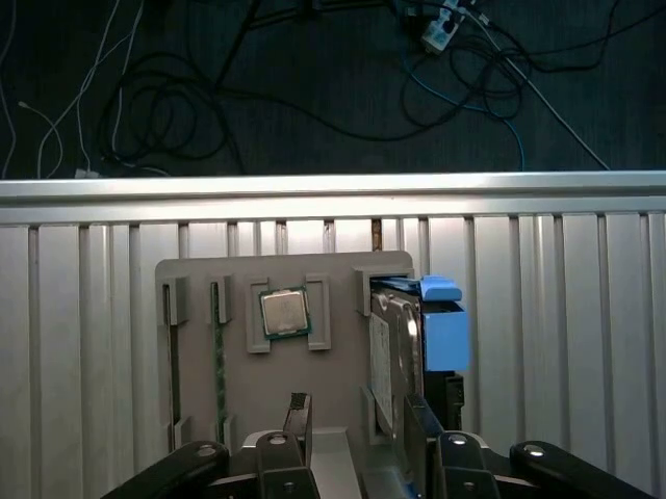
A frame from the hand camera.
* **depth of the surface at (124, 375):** 13.0 in
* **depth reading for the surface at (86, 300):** 13.0 in
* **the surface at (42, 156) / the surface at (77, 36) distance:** 14.3 in
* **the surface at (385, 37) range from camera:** 47.5 in
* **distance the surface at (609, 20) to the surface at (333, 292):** 57.8 in
